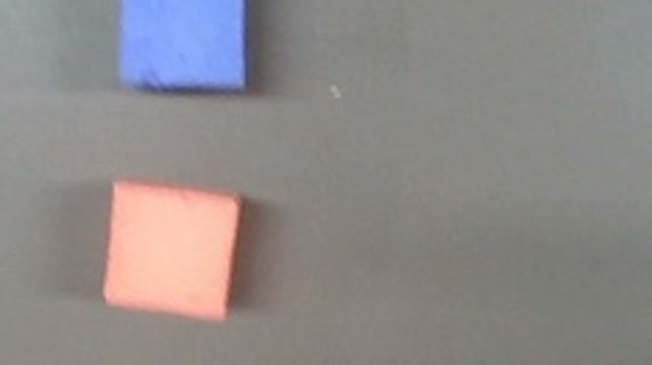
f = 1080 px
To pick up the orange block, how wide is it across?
The true width of the orange block is 0.063 metres.

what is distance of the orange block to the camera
The distance between the lens and the orange block is 0.542 metres.

